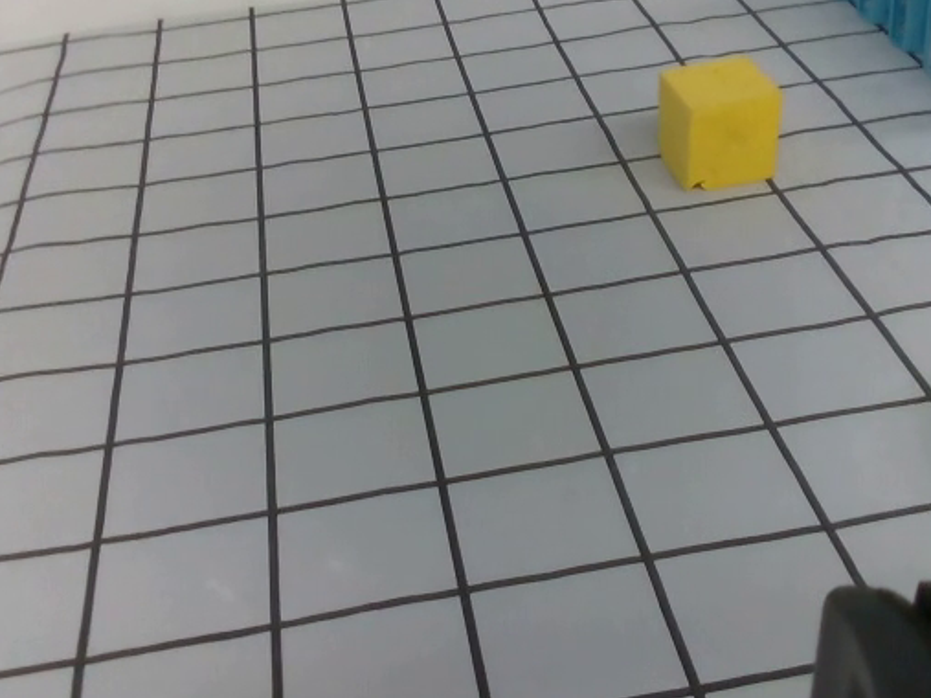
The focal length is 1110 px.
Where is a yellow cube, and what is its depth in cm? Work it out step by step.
Location: (720, 105)
Opposite edges: (720, 61), (720, 186)
Span in the image = 186 - 61 = 125 px
Physical span ~ 5.0 cm
Depth = focal length * physical span / span in the image = 1110 * 5.0 / 125 = 44.4 cm
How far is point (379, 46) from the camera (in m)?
0.601
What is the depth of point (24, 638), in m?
0.305
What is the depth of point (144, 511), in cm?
33.9
